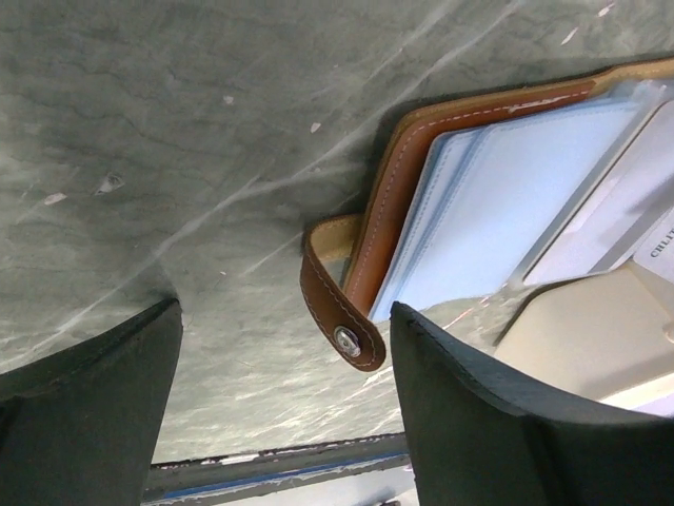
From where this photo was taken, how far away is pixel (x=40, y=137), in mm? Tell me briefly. Pixel (x=40, y=137) appears at a camera distance of 86 mm.
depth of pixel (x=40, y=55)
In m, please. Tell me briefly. The depth of pixel (x=40, y=55) is 0.07 m.
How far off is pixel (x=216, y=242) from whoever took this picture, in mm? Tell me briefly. Looking through the camera, pixel (x=216, y=242) is about 130 mm away.
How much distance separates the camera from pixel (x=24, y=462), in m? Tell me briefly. Relative to the camera, pixel (x=24, y=462) sits at a depth of 0.06 m.
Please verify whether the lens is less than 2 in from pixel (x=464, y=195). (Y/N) N.
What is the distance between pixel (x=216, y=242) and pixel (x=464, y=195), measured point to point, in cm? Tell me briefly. The real-world distance between pixel (x=216, y=242) and pixel (x=464, y=195) is approximately 7 cm.
